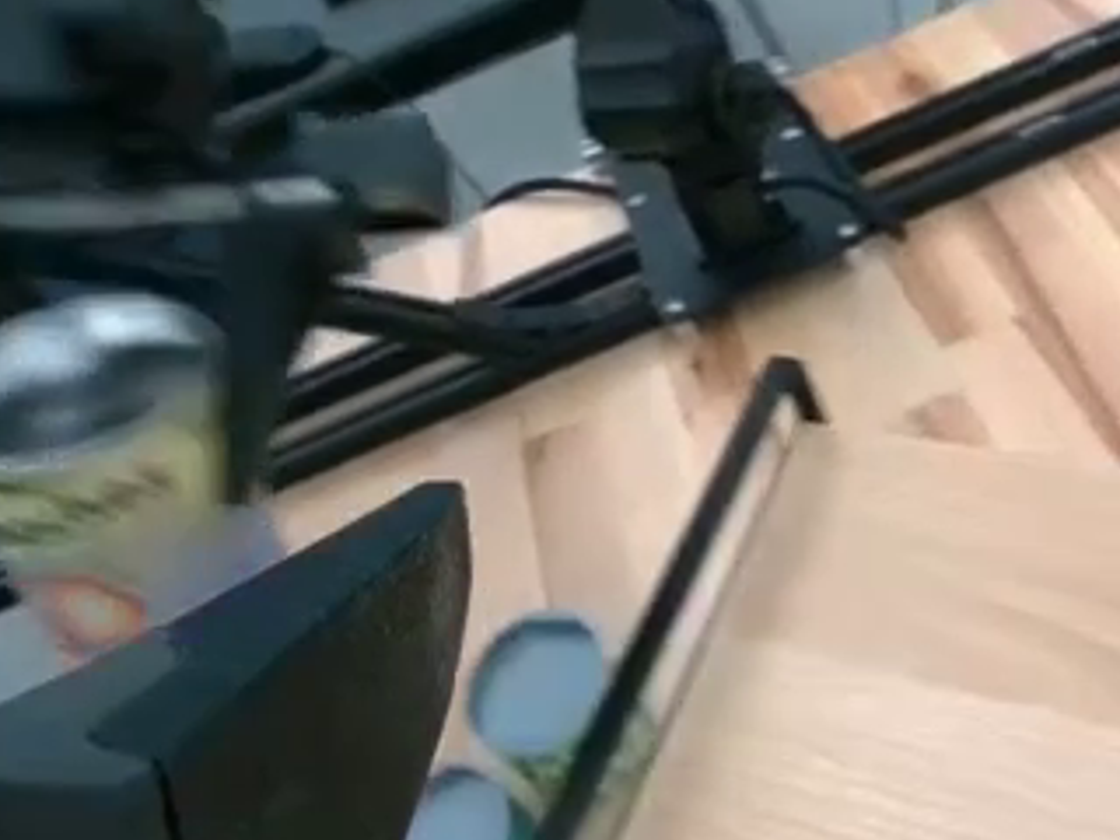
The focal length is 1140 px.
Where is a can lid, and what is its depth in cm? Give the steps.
Location: (544, 670)
Edges: (502, 754), (571, 616)
Apparent span = √((571 − 502)² + (754 − 616)²) = 154 px
Real span ≈ 6.1 cm
Depth = focal length × real span / apparent span = 1140 × 6.1 / 154 = 45.2 cm
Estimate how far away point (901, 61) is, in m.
0.769
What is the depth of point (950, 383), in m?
0.577
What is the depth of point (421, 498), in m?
0.100
